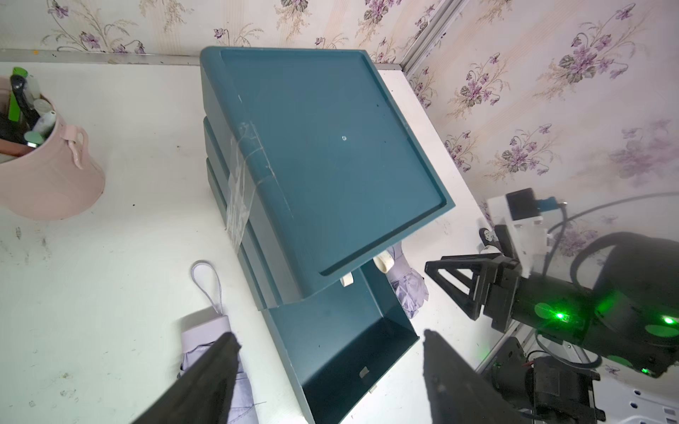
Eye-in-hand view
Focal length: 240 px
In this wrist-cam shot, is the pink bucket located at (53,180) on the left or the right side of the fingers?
Left.
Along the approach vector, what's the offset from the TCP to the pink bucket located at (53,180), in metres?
About 0.171 m.
